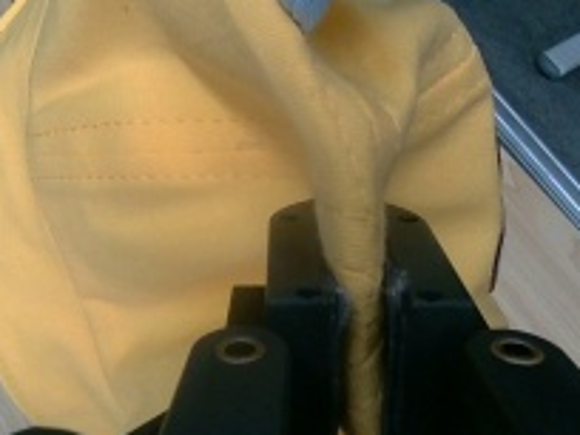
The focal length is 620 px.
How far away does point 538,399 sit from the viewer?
0.064 m

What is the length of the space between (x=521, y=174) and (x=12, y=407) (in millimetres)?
414

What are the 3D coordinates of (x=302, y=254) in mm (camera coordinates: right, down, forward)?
(2, 5, 91)

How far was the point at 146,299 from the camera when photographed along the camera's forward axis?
0.152 metres

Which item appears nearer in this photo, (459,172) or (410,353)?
(410,353)

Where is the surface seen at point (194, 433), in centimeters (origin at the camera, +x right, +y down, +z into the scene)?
(-0.9, 2.1, 5.9)

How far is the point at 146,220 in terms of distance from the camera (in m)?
0.142

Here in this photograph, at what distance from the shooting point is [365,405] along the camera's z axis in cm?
8.9

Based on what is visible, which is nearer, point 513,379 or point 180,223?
point 513,379

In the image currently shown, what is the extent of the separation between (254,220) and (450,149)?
0.162 ft

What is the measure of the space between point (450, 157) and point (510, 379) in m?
0.086

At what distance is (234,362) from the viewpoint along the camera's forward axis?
70 millimetres

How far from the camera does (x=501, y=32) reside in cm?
148.6

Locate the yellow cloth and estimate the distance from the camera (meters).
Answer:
[359,325], 0.089 meters

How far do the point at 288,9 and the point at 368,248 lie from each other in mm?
37

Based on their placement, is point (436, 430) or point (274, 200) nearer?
point (436, 430)

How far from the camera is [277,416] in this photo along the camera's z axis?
6.1 centimetres

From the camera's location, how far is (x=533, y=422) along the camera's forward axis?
2.38 inches
